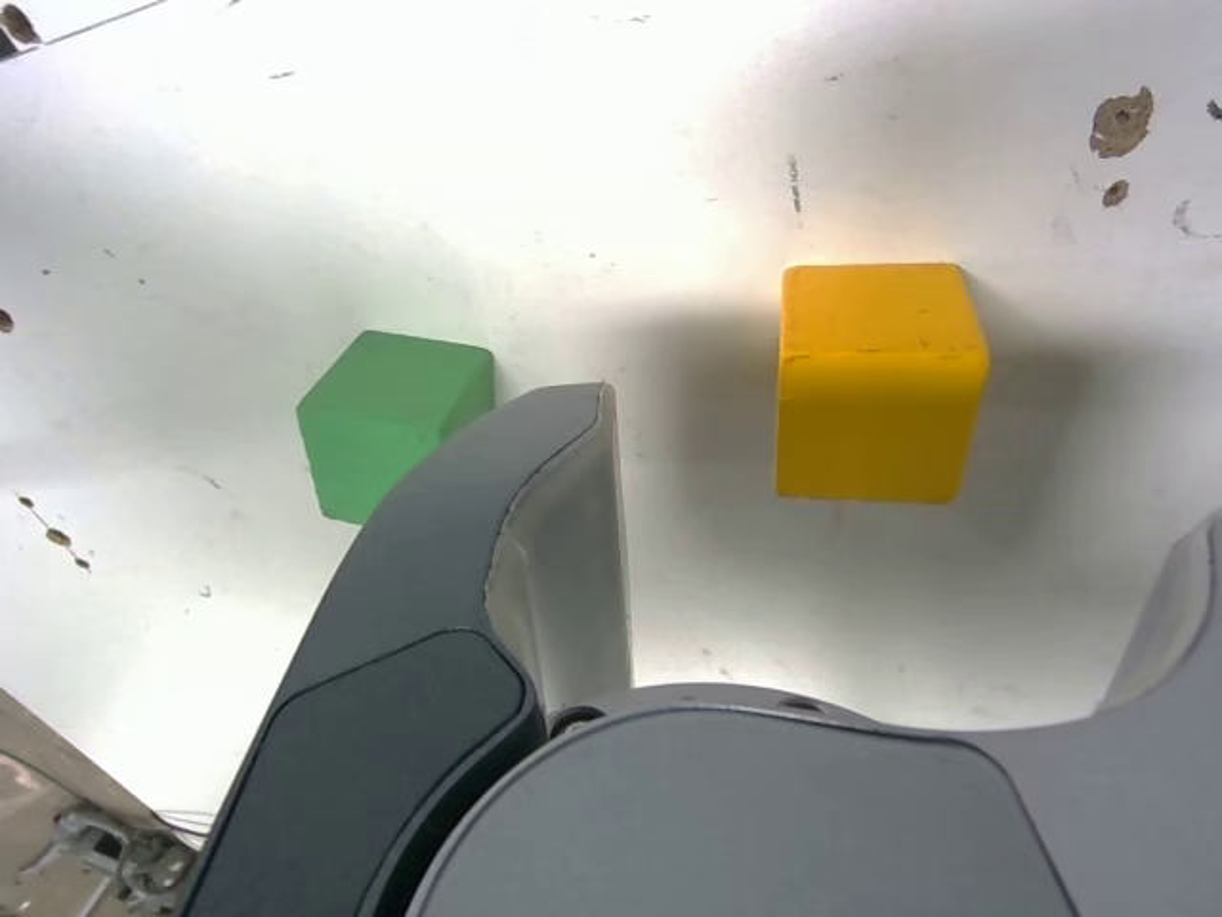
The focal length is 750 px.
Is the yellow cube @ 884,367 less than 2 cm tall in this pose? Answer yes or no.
No
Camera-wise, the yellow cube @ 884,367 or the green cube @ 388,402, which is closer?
The yellow cube
